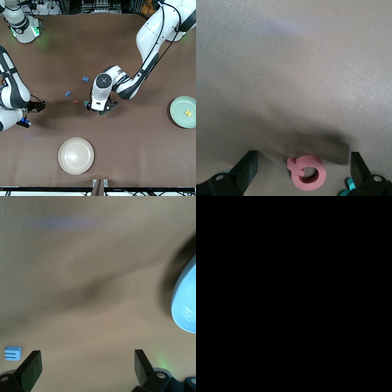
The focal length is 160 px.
Input: sideways offset the pink round letter near (306, 172) vs gripper
I need it in centimetres.
Output: 0.3 cm right
Input: wrist camera vertical offset from the gripper's centerline to the pink round letter near (306, 172)
I need it in centimetres.
Output: 0.6 cm down
Input: How far from the camera would you say the pink round letter near (306, 172) is? I need it in centimetres.
Output: 15.1 cm
